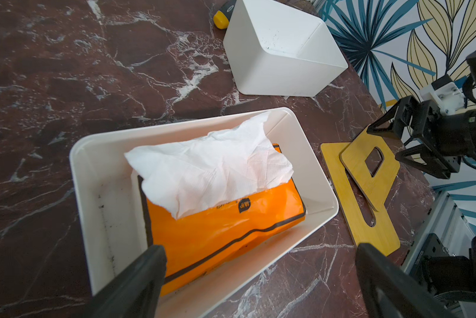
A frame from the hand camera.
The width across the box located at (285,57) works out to 227 mm.
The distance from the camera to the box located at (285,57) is 297 mm.
